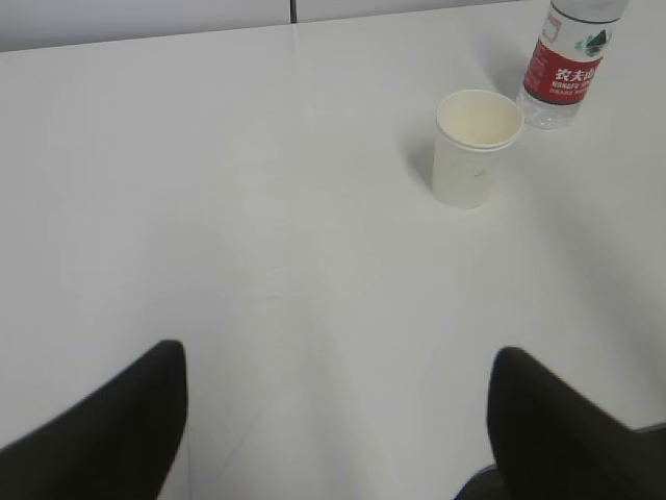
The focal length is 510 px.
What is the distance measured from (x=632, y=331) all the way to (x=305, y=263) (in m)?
0.249

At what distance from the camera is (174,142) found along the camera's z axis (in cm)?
52.3

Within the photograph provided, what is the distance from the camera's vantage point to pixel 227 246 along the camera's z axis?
0.433m

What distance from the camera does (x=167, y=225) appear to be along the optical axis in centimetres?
44.9

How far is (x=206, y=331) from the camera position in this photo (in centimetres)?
37.9

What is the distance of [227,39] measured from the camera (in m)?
0.659

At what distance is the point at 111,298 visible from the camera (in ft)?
1.309

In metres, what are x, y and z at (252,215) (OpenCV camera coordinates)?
(-0.072, -0.016, 0.457)

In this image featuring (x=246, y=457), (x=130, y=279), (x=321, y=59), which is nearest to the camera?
(x=246, y=457)

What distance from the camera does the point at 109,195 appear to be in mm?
473

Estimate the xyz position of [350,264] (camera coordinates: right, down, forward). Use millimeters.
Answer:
(14, 25, 420)

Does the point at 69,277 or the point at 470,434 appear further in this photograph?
the point at 69,277

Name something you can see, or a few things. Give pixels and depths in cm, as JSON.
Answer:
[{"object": "cup", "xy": [474, 147], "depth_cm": 39.6}]

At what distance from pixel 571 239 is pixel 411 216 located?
13.5 centimetres

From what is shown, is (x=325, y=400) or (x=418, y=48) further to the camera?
(x=418, y=48)

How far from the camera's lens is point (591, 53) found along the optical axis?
46.7 centimetres

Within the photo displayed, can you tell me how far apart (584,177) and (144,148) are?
42.9 cm

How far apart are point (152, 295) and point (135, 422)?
0.335 meters
